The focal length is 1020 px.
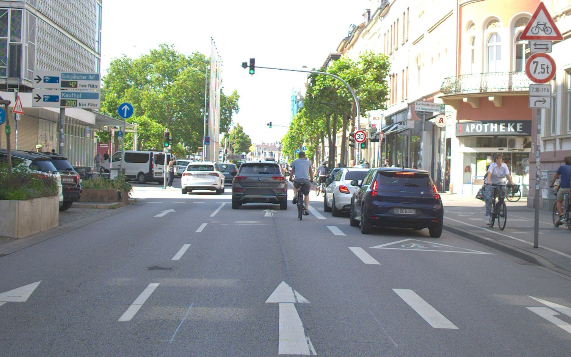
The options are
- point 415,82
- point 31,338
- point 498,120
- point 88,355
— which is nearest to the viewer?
point 88,355

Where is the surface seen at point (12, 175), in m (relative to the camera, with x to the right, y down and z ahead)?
(-5.39, 0.01, 20.21)

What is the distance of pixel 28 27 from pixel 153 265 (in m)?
43.2

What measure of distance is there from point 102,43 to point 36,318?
69140 mm

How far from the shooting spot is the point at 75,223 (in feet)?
79.7

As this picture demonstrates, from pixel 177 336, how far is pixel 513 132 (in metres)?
42.2

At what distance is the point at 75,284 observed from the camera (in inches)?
496

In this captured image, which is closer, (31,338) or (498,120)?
(31,338)

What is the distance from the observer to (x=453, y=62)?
5707 cm

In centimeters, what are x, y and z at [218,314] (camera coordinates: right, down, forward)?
(-66, 140, 1026)

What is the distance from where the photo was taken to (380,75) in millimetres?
54864

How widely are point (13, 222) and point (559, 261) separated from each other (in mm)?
10122

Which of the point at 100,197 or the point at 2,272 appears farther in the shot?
the point at 100,197

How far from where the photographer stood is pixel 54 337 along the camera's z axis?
348 inches

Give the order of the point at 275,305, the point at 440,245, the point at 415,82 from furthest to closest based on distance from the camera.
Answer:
the point at 415,82 → the point at 440,245 → the point at 275,305

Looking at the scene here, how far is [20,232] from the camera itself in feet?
64.1

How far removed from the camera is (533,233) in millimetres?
23279

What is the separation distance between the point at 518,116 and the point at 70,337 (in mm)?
42355

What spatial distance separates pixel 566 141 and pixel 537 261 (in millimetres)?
17587

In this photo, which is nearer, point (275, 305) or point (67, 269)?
point (275, 305)

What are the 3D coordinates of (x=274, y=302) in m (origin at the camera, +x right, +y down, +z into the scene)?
(-0.10, 1.37, 11.05)

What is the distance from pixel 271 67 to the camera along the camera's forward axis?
5214 cm

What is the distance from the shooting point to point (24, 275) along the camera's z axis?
536 inches
